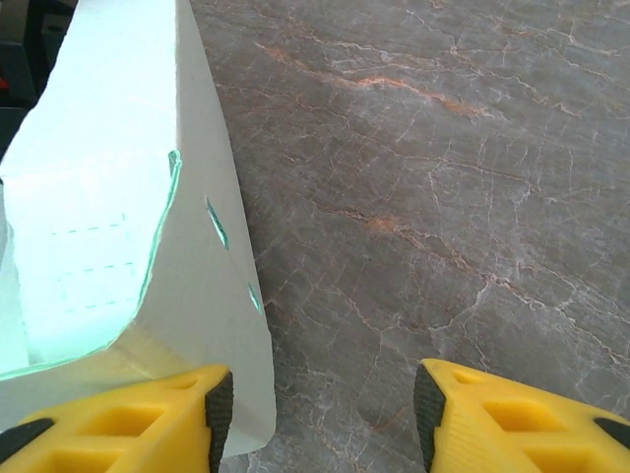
Where's the paper box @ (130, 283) relative to you, gripper frame, all three ways?
A) left by 4cm, up by 3cm, back by 0cm B) left by 4cm, down by 3cm, back by 0cm C) right by 4cm, down by 3cm, back by 0cm D) right by 4cm, up by 3cm, back by 0cm
A) left by 4cm, up by 3cm, back by 0cm
